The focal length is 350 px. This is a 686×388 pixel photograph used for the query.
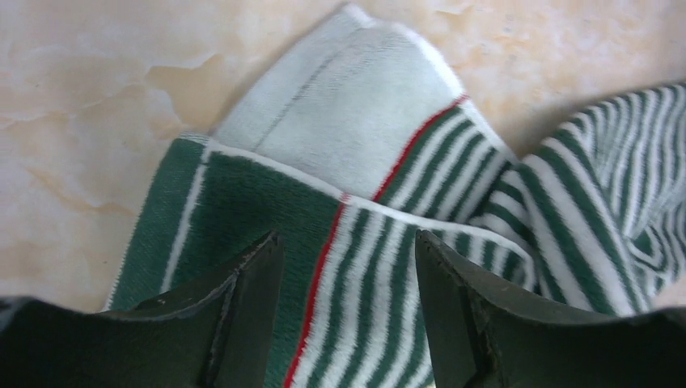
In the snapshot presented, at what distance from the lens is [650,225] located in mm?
316

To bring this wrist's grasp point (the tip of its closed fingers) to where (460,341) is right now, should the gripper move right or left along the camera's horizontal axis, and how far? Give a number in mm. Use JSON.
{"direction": "right", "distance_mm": 29}

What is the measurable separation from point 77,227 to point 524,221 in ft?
0.744

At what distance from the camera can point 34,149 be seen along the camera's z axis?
13.0 cm

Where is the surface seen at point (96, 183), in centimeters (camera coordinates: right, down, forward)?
(-10.2, -0.4, 14.0)

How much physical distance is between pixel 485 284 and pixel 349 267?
0.354 ft

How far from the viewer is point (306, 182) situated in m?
0.174

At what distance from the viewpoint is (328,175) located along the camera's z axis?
182 mm

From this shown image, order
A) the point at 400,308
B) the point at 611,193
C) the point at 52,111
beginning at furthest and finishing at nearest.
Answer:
the point at 611,193 → the point at 400,308 → the point at 52,111

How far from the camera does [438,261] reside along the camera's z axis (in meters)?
0.112

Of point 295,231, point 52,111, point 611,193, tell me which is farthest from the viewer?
point 611,193

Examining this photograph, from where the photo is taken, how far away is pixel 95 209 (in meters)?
0.141

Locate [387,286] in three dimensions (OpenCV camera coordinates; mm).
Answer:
(23, 53, 201)

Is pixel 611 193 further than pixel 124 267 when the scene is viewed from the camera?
Yes

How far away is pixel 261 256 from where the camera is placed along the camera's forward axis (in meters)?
0.114

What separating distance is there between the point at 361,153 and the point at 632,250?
10.92 inches

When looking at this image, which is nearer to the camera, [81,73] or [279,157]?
[81,73]

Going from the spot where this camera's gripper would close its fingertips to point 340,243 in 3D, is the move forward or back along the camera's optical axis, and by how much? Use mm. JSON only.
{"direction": "forward", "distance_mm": 36}

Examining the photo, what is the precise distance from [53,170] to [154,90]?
48 mm

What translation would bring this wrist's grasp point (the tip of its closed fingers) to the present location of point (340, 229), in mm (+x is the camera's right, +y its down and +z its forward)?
(-5, -1, 35)

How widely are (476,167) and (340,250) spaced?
0.102 meters

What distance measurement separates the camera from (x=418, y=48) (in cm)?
18.8

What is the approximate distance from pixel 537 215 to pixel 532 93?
0.294ft

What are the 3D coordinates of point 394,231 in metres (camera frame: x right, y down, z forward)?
(0.026, 0.021, 0.198)

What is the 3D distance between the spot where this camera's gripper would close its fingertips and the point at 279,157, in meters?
0.054

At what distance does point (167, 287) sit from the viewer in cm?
14.7
